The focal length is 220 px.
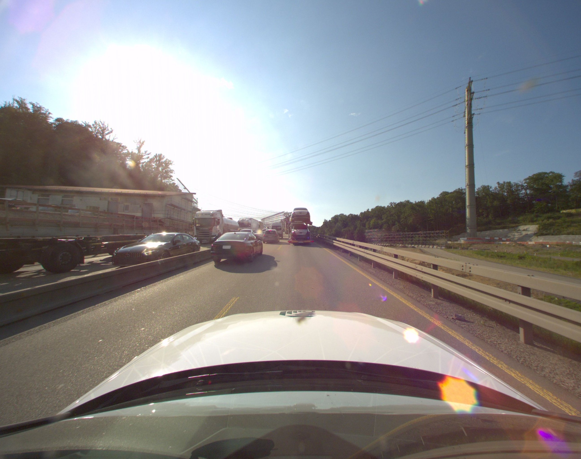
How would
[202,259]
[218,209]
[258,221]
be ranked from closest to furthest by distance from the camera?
[202,259]
[218,209]
[258,221]

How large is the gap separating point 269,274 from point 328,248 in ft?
33.5

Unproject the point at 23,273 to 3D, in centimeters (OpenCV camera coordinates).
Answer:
(-974, 161, 781)

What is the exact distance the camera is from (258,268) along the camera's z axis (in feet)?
28.5

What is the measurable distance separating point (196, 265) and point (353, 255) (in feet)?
29.0

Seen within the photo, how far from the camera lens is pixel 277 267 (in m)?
8.77

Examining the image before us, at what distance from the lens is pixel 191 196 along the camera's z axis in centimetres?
4255

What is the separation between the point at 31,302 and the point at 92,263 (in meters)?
8.09

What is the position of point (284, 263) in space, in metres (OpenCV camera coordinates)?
(-0.46, 1.60, 9.96)

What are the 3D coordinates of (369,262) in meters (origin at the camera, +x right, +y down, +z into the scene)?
(3.62, 1.65, 10.48)

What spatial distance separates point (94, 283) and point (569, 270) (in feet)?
255

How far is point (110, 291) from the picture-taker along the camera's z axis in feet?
18.0

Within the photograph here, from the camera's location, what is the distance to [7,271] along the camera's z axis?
7.90 metres

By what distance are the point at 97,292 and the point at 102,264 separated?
6.44 metres

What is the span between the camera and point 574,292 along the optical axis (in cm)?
2589

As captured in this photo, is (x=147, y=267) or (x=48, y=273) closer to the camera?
(x=147, y=267)

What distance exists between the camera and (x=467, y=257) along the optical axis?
65.9 meters

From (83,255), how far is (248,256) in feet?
21.5

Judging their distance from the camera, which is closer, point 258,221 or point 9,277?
point 9,277

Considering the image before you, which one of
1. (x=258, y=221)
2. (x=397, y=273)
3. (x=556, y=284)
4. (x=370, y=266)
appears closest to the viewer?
(x=556, y=284)

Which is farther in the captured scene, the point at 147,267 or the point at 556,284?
the point at 147,267

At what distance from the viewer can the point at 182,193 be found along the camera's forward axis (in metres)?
39.5

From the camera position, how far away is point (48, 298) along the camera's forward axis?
4.19 meters
